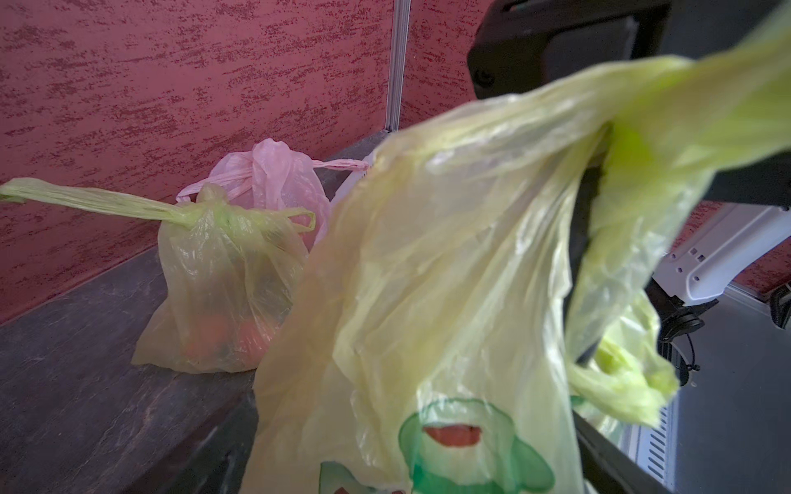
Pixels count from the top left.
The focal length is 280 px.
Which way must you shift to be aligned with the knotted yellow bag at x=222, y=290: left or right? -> left
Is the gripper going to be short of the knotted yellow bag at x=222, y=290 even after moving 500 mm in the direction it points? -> nope
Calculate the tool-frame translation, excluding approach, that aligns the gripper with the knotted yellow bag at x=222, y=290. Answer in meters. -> left: 0.198 m, down: 0.103 m
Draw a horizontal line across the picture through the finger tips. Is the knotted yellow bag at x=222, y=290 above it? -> yep
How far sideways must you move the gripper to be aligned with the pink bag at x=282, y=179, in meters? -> left: 0.173 m
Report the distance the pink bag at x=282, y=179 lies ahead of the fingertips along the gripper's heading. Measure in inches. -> 14.7 in
